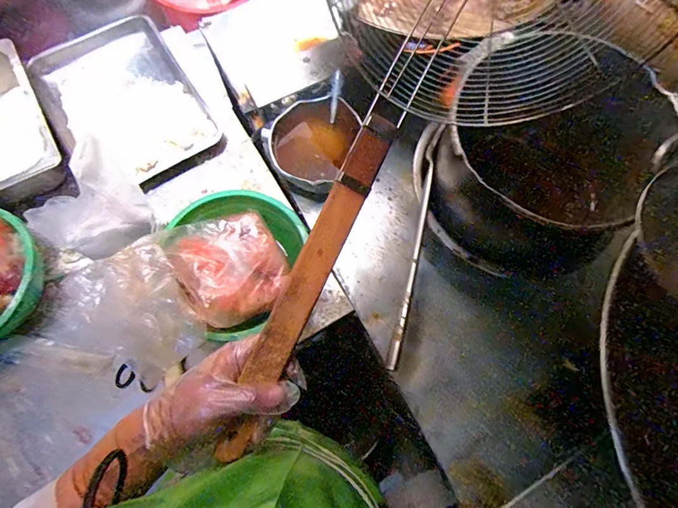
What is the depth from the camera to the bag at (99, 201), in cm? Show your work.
Edge pixels: (112, 150), (45, 243)
Physical span parallel to the image plane ≈ 18.1 cm
Span in the image = sqrt((112 - 45)^2 + (243 - 150)^2) = 115 px
Focal length ≈ 380 px
Depth = focal length * physical span / span in the image = 380 * 18.1 / 115 = 59.8 cm
